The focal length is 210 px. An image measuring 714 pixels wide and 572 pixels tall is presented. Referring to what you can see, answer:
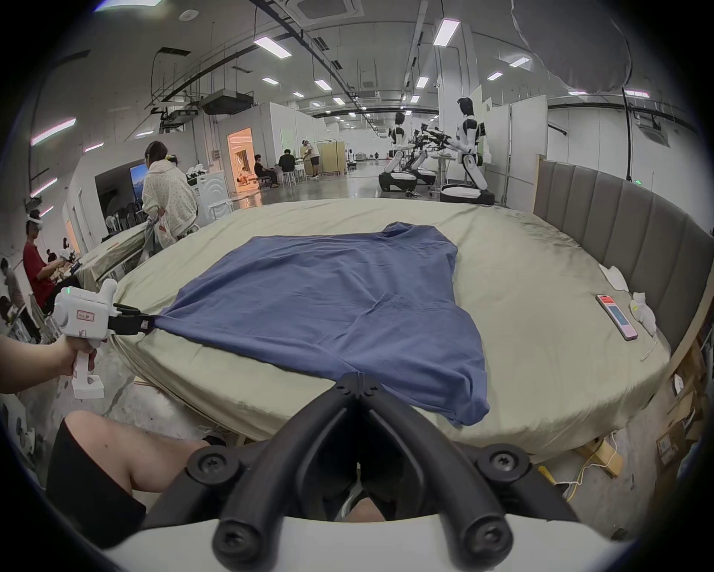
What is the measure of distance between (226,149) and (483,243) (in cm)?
883.0

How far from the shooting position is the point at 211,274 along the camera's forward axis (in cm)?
46.8

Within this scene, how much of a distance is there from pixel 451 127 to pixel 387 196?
357.5 cm

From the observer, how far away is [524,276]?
41.3 centimetres

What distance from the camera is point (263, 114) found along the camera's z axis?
202.16 inches

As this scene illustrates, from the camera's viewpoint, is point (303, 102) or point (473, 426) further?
point (303, 102)

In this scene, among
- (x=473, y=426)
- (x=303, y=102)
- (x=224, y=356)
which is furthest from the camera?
(x=303, y=102)

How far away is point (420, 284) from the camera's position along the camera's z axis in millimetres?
378

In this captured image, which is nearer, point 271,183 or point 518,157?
point 518,157

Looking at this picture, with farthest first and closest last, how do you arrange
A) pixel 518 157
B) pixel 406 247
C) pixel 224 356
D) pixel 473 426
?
pixel 518 157 > pixel 406 247 > pixel 224 356 > pixel 473 426

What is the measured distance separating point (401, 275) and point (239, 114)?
8695 millimetres

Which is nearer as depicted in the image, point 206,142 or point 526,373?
point 526,373

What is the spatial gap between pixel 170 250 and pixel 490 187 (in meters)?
4.491

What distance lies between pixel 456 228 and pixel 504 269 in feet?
0.910

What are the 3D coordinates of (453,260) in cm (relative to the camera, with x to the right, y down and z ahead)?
(22.3, -5.8, 45.2)

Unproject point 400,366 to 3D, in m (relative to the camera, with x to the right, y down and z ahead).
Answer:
(0.049, 0.090, 0.223)

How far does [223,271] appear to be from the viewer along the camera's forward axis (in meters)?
0.492

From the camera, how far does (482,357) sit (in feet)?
0.734

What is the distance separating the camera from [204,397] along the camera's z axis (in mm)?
225

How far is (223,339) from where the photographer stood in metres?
0.282

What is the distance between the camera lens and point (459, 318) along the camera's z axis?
289mm

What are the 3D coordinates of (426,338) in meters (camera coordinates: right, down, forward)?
(0.091, 0.068, 0.260)

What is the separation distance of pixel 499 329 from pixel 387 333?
0.194 m
